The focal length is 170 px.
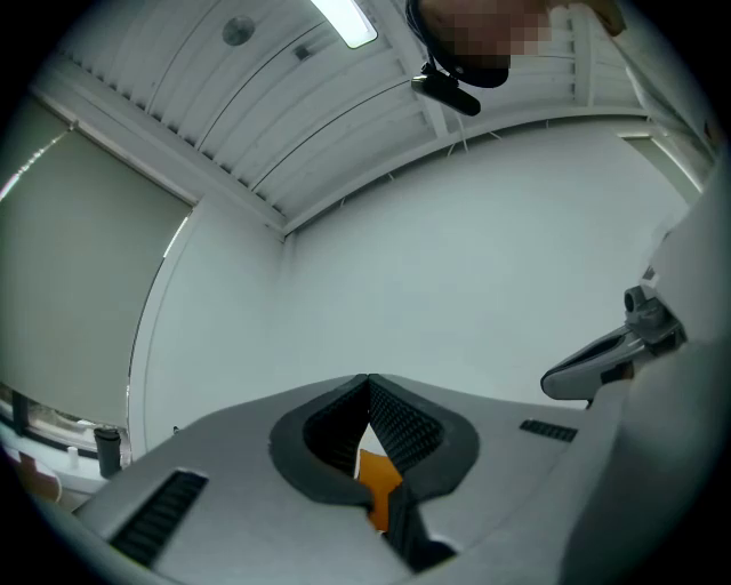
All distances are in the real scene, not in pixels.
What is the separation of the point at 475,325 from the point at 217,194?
2.287 meters

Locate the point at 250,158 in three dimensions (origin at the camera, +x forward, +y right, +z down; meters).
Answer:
(1.199, -1.103, -1.269)

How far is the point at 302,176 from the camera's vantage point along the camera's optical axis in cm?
148.2

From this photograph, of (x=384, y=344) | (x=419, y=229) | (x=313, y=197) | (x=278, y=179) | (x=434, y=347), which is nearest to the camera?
(x=434, y=347)

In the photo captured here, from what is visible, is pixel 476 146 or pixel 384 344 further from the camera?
pixel 476 146

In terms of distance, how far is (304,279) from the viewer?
5.036 ft

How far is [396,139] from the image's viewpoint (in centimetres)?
124.1

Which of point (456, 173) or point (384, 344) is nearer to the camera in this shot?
point (384, 344)

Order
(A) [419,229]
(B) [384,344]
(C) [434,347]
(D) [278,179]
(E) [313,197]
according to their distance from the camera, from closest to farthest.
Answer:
(C) [434,347] < (B) [384,344] < (A) [419,229] < (D) [278,179] < (E) [313,197]

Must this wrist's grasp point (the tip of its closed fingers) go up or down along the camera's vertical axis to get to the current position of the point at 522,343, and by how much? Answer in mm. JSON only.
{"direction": "down", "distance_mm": 182}

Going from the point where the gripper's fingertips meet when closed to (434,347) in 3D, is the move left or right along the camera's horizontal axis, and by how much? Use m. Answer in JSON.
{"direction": "right", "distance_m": 0.332}

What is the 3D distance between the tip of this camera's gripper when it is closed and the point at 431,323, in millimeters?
839

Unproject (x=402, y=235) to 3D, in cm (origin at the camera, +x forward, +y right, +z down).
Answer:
(118.0, 25.0, -40.1)

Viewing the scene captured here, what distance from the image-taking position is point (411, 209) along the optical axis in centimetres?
122.8

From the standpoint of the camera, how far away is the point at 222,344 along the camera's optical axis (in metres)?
1.008

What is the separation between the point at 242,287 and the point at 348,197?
1.381m

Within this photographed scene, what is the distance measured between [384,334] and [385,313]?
4.90 inches

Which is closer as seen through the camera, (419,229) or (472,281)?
(472,281)

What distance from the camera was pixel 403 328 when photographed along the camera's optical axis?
0.938 meters

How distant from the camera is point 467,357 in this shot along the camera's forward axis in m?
0.723

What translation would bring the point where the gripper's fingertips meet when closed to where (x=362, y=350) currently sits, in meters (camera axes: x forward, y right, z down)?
(0.893, -0.037, 0.296)

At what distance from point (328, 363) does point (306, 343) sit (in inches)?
10.53

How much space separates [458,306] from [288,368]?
50.12 inches

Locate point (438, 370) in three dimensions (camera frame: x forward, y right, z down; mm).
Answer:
(765, 345, 385)

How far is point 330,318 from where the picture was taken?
121.3 centimetres

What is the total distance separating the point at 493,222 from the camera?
0.881m

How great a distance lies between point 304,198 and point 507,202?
6.150ft
